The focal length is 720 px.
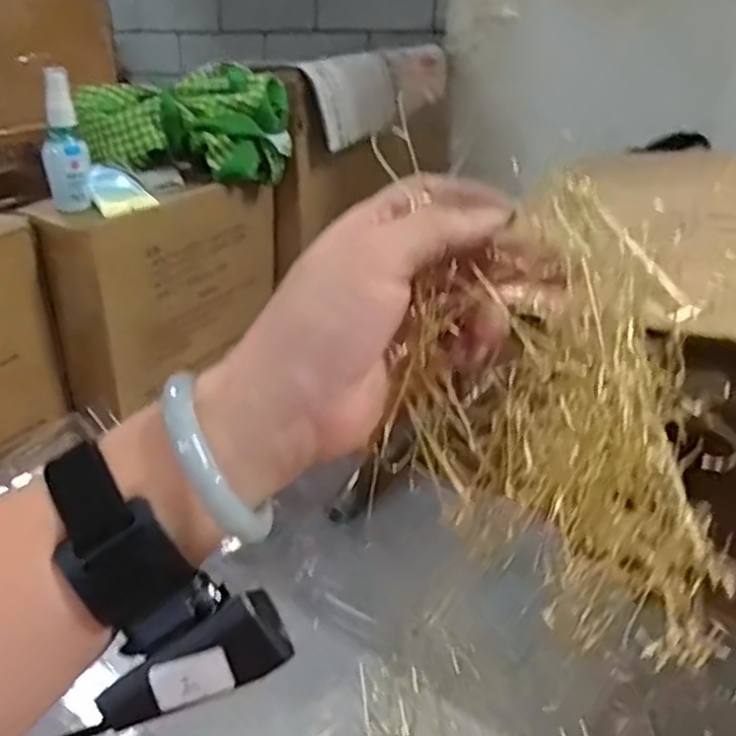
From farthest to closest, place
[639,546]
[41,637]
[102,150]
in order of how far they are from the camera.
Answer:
[102,150] → [639,546] → [41,637]

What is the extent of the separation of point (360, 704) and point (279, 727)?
2.42 inches

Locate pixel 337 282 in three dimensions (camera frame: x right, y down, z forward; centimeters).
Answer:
(-1.2, -3.0, 25.7)

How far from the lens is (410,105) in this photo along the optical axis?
90.9 centimetres

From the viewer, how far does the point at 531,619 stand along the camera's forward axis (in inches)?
22.30

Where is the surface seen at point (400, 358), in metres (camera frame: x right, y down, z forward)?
(0.012, -0.004, 0.292)

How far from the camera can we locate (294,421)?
0.25 m

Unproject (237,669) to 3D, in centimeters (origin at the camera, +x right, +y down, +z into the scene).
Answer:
(-4.7, 10.7, 25.0)

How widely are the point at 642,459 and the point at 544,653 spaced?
0.29 metres

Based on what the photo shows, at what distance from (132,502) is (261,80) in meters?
0.64

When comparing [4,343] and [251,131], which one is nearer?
[4,343]

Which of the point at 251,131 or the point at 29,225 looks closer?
the point at 29,225

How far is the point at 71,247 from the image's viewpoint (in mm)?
618

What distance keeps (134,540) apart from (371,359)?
10.6 centimetres

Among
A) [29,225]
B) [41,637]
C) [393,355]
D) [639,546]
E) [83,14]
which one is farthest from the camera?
[83,14]

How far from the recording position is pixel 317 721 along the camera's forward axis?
49.4 centimetres

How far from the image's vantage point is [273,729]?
48.2 cm

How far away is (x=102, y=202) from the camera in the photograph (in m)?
0.68

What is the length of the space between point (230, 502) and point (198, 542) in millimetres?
19

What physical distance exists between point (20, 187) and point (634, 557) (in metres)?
0.77

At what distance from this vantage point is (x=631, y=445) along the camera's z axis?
316 millimetres

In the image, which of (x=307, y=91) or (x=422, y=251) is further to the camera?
(x=307, y=91)

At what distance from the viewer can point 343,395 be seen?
0.26m
